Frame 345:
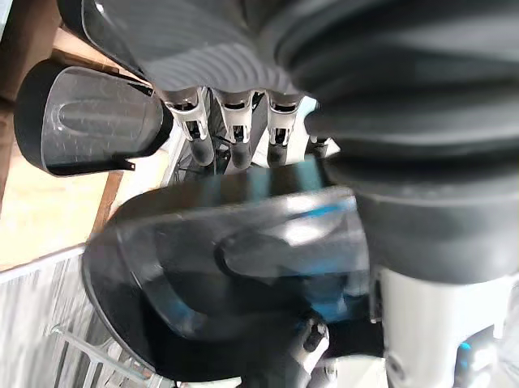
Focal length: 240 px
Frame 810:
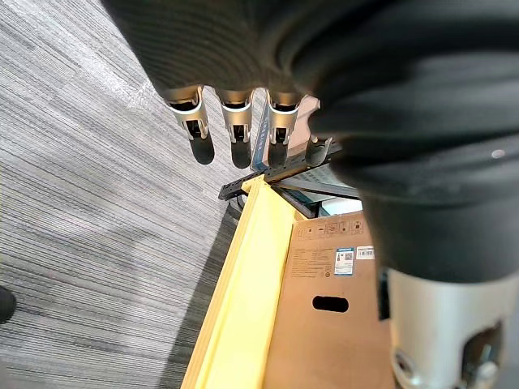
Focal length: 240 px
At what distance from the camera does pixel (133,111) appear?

around 63.4 cm

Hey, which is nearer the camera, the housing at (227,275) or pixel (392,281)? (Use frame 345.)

pixel (392,281)

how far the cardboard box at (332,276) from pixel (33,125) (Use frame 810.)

around 68.8 cm

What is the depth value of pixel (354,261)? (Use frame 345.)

around 15.8 cm

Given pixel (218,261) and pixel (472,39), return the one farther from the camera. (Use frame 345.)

pixel (218,261)

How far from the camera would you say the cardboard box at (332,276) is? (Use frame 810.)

around 52.6 cm

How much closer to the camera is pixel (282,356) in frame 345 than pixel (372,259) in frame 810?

32.2 cm

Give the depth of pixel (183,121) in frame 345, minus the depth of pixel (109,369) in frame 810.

-36.1 cm

